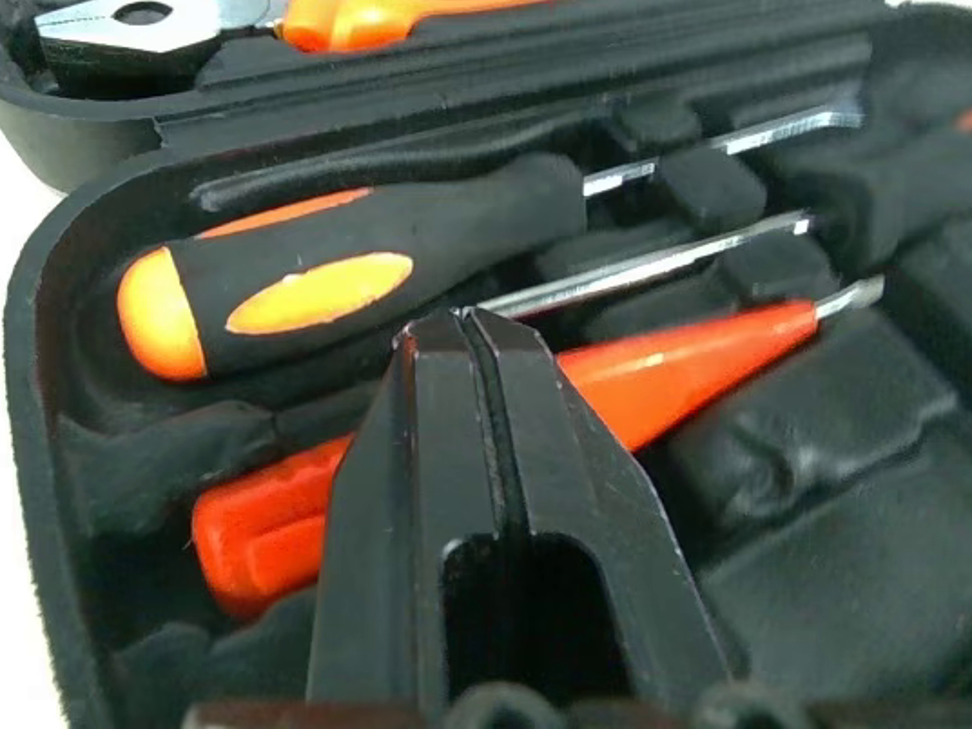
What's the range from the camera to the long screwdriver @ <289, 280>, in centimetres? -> It's roughly 11.7 centimetres from the lens.
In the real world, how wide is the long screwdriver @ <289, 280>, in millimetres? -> 23 millimetres
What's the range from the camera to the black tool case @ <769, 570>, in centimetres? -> I'd estimate 11.2 centimetres.
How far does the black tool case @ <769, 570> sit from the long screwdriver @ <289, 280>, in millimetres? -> Just about 89 millimetres.
